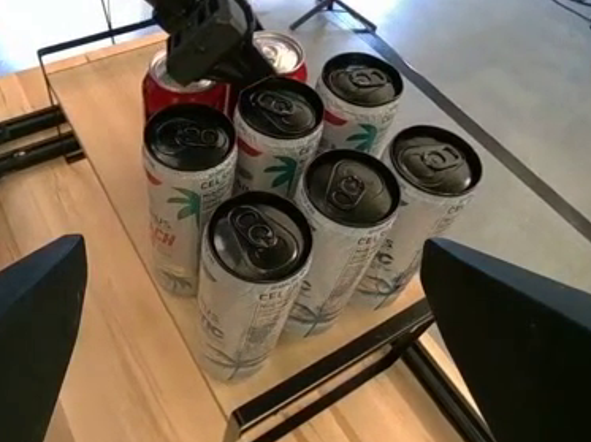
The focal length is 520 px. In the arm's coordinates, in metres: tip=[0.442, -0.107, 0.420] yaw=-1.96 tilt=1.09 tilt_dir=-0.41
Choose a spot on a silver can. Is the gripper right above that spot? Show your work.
Silver can: at (433, 159)
Spot straight below the gripper: below the image
Gap right in the image ≈ 0.120 m
Gap up in the image ≈ 0.148 m
Image right, in the arm's axes = (cos(yaw), sin(yaw)) = (cos(-1.96), sin(-1.96)) = (-0.379, -0.925)
Image up, in the arm's axes = (-sin(yaw), cos(yaw)) = (0.925, -0.379)
Move = gap right · image right + gap up · image up = 0.120 · (-0.379, -0.925) + 0.148 · (0.925, -0.379) = (0.091, -0.167) m
New position = tip + move = (0.442, -0.107) + (0.091, -0.167) = (0.533, -0.274) m
Length of the move = √(0.091² + (-0.167)²) = 0.190 m
Lined up (within 0.02 m)? 0.190 ≥ 0.02, so no
